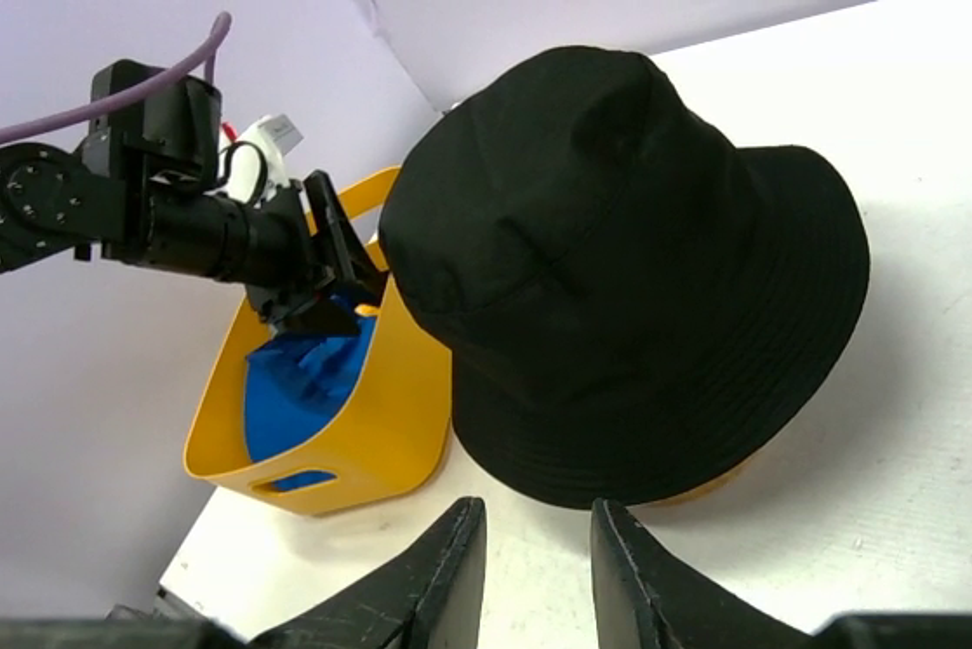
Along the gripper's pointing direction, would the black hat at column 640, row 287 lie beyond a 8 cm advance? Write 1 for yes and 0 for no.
1
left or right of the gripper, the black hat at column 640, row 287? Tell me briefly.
The black hat at column 640, row 287 is positioned to the gripper's right.
